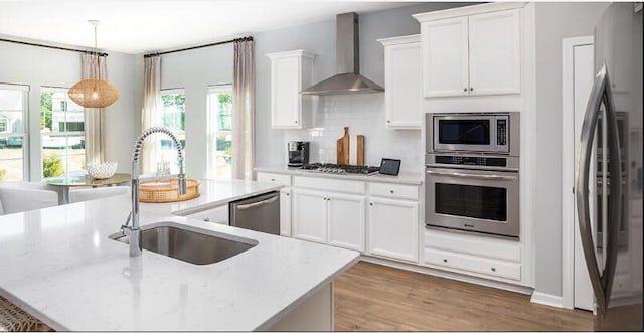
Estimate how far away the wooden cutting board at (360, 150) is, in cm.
456.1
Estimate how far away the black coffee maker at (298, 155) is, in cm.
481.6
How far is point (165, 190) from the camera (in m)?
2.63
